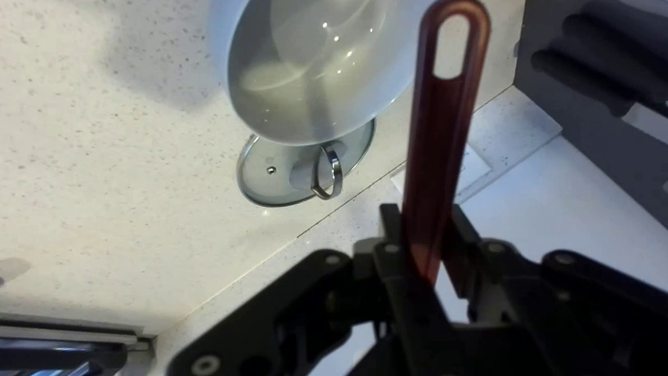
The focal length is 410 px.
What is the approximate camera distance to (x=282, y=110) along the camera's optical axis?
0.352 metres

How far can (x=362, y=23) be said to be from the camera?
35.3 cm

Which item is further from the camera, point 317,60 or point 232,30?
point 317,60

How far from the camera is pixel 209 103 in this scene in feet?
1.138

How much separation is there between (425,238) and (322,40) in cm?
25.7

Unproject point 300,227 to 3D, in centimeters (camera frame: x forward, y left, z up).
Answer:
(60.6, 5.0, -5.9)

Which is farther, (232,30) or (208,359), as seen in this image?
(232,30)

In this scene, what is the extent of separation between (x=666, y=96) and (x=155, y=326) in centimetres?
67.7

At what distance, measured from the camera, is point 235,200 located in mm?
471

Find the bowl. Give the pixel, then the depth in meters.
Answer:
(319,85), 0.373 meters

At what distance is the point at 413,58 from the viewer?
336 millimetres

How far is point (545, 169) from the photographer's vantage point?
0.571 metres

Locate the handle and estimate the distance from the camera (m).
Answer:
(443, 113), 0.121 m

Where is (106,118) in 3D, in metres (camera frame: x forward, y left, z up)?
(0.308, 0.170, 0.052)

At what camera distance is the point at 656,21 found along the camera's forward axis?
1.107ft

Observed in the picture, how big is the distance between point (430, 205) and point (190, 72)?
9.67 inches

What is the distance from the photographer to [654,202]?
1.623ft

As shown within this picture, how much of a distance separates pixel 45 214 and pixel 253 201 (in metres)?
0.191
